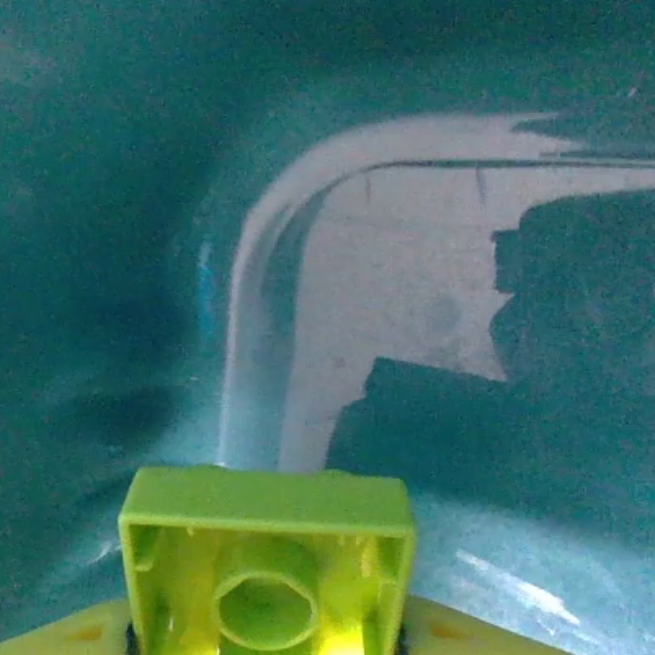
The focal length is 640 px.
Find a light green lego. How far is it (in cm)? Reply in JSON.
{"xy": [270, 579], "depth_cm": 7.5}
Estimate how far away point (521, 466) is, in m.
0.10
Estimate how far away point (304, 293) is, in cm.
11.3
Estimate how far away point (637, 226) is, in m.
0.09
